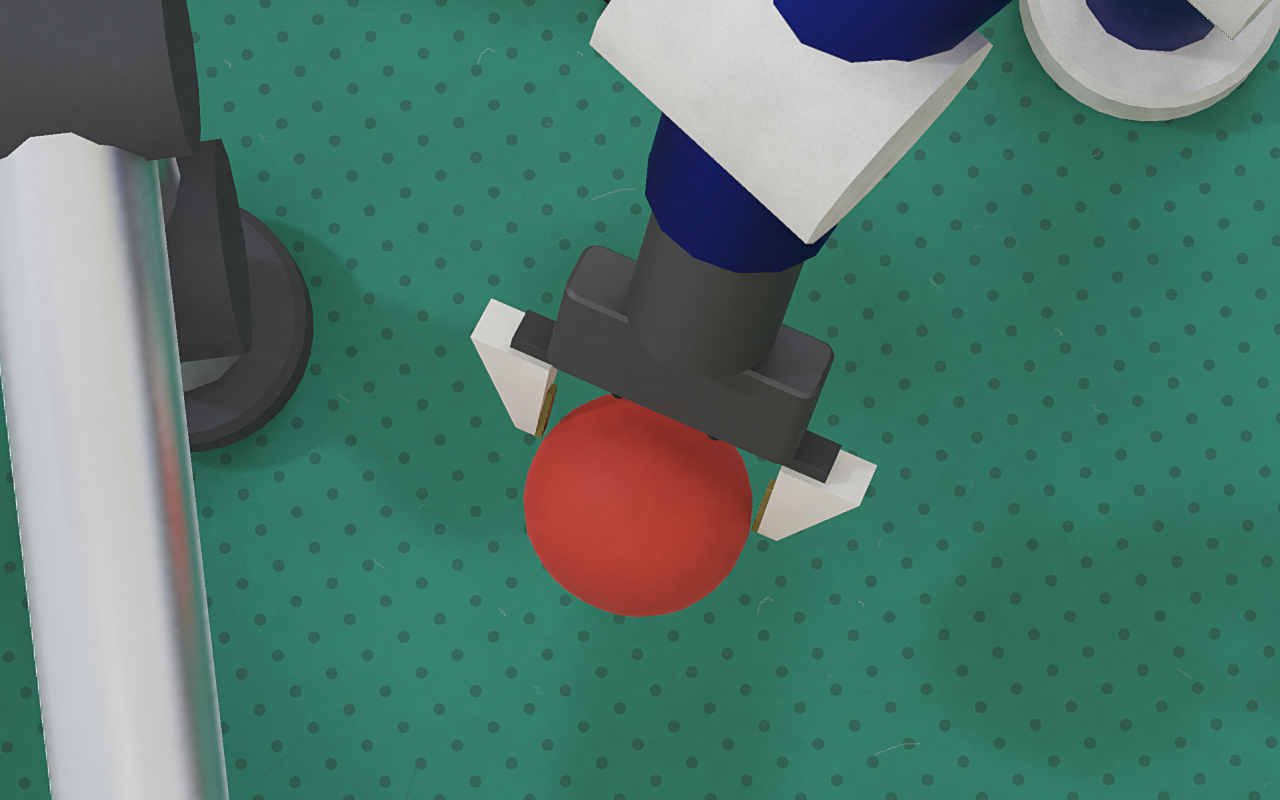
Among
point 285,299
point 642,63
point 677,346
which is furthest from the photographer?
point 285,299

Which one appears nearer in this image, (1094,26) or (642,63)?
(642,63)

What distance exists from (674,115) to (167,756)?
29.0 centimetres

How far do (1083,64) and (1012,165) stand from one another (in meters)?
0.054

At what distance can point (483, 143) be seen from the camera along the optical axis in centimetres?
139.6

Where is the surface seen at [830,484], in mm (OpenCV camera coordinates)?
(62, 27, 1142)

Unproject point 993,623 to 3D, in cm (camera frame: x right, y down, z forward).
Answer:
(13.8, 8.7, 137.3)

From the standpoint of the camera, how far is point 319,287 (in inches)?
54.76

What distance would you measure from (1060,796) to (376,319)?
1.070 feet

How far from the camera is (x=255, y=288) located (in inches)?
53.37

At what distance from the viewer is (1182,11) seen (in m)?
1.292

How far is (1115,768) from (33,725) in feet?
1.383

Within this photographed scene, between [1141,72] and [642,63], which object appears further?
[1141,72]

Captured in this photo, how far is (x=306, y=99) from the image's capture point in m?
1.399

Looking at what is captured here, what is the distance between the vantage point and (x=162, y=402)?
113.1 centimetres

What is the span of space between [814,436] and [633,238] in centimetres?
26.5

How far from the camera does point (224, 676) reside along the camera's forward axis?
1375mm

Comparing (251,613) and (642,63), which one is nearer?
(642,63)

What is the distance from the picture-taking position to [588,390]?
1385 mm

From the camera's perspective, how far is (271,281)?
1356 mm

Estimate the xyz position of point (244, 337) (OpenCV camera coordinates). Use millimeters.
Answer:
(-136, -21, 1207)

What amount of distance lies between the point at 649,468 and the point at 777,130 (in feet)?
0.696

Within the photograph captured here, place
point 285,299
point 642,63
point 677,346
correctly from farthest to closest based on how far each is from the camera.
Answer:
point 285,299 → point 677,346 → point 642,63
